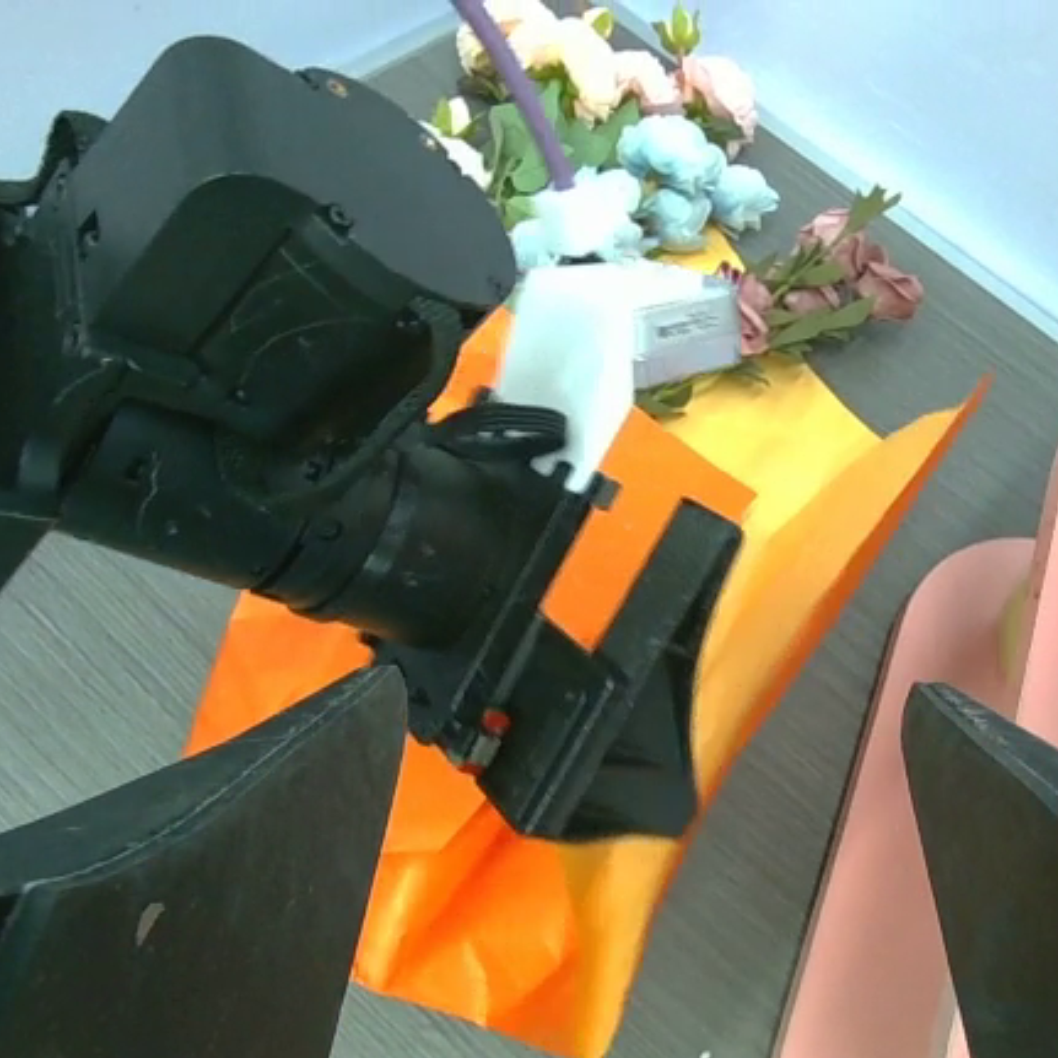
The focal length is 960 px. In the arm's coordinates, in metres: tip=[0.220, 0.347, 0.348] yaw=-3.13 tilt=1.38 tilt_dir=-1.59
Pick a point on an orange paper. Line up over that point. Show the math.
Orange paper: pixel (501, 931)
Going straight down, the gripper lands at: (560, 963)
Offset right in the picture ≈ -0.025 m
Offset up in the picture ≈ 0.014 m
Picture right, in the arm's axes = (cos(yaw), sin(yaw)) = (cos(-3.13), sin(-3.13)) = (-1.000, -0.012)
Picture up, in the arm's axes = (-sin(yaw), cos(yaw)) = (0.012, -1.000)
Move = offset right * picture right + offset up * picture up = -0.025 * (-1.000, -0.012) + 0.014 * (0.012, -1.000) = (0.025, -0.014) m
Target = tip + move = (0.220, 0.347) + (0.025, -0.014) = (0.245, 0.333) m
Distance to move = sqrt(0.025^2 + (-0.014)^2) = 0.029 m
Lined up before the move (within 0.02 m)? 0.029 >= 0.02, so no
